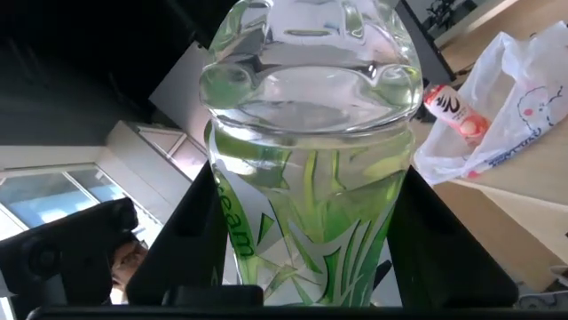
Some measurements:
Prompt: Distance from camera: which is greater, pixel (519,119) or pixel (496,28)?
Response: pixel (496,28)

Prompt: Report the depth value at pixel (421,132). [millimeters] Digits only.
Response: 985

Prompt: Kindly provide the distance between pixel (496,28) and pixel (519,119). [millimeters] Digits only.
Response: 577

